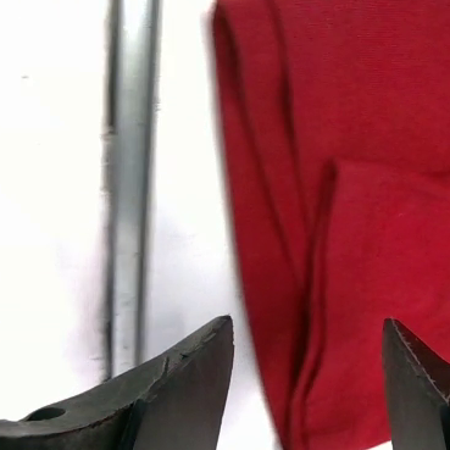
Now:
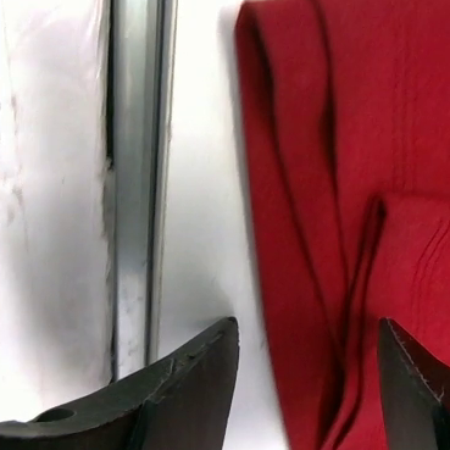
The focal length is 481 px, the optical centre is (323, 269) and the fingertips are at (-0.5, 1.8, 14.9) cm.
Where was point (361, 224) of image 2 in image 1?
[318, 185]
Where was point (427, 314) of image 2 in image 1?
[379, 270]
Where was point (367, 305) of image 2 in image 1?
[326, 259]
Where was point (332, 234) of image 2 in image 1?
[294, 194]
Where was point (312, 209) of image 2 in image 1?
[277, 171]
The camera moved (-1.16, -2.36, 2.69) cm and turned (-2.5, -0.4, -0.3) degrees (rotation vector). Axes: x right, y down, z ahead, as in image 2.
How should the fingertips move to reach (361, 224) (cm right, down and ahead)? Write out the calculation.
Same point in image 1: (318, 185)
Lens distortion: small
With the camera's turn undone = (318, 185) rotated by (2.5, 0.4, 0.3) degrees = (322, 163)
Parallax in y = 163 - 224 = -61 px
Pixels from centre = 163 - 269 = -106 px
Depth = (focal length * move down - pixels from centre * move ahead) / parallax = (481 * (-2.36) - (-106) * 2.69) / (-61) = (-1135.16 - (-285.14)) / (-61) = -850.02 / (-61) = 13.9 cm
Right of the camera = (x - centre x) * depth / focal length = (361 - 323) * 13.9 / 481 = 1.1 cm
Down from the camera = (y - centre y) * depth / focal length = (224 - 269) * 13.9 / 481 = -1.3 cm
From the fingertips = (right, down, depth) - fingertips = (1.1, -1.3, 13.9) - (-0.5, 1.8, 14.9) = (1.6, -3.1, -1.0) cm
If I closed now, would that point be between the fingertips? no
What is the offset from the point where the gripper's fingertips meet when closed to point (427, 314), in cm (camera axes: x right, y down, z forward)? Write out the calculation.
Same point in image 1: (379, 270)
Lens distortion: small
With the camera's turn undone = (379, 270) rotated by (2.5, 0.4, 0.3) degrees = (383, 249)
Parallax in y = 249 - 314 = -65 px
Pixels from centre = 249 - 269 = -20 px
Depth = (focal length * move down - pixels from centre * move ahead) / parallax = (481 * (-2.36) - (-20) * 2.69) / (-65) = (-1135.16 - (-53.8)) / (-65) = -1081.36 / (-65) = 16.6 cm
Right of the camera = (x - centre x) * depth / focal length = (427 - 323) * 16.6 / 481 = 3.6 cm
Down from the camera = (y - centre y) * depth / focal length = (314 - 269) * 16.6 / 481 = 1.6 cm
From the fingertips = (right, down, depth) - fingertips = (3.6, 1.6, 16.6) - (-0.5, 1.8, 14.9) = (4.1, -0.2, 1.7) cm
If I closed now, would that point be between the fingertips? maybe
